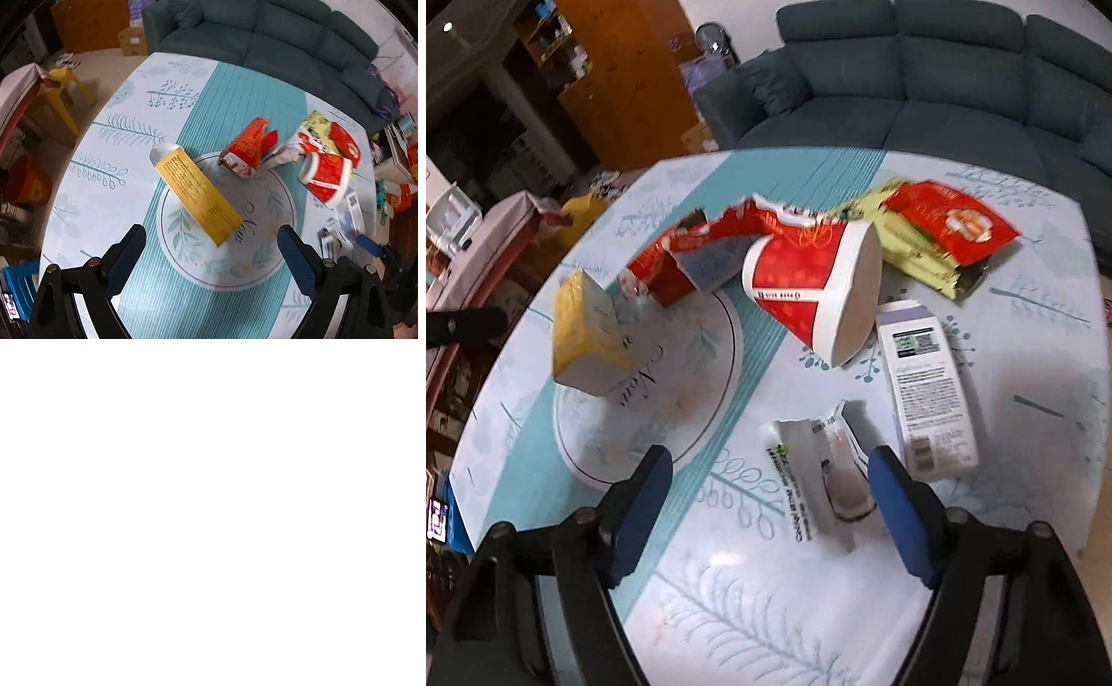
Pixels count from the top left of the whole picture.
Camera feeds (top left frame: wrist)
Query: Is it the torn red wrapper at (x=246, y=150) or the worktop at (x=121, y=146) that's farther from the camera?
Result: The worktop
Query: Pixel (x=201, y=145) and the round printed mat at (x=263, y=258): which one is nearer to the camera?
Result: The round printed mat at (x=263, y=258)
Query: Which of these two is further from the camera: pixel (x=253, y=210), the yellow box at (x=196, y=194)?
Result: Pixel (x=253, y=210)
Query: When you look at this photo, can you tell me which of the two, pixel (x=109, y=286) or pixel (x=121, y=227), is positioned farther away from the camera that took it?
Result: Pixel (x=121, y=227)
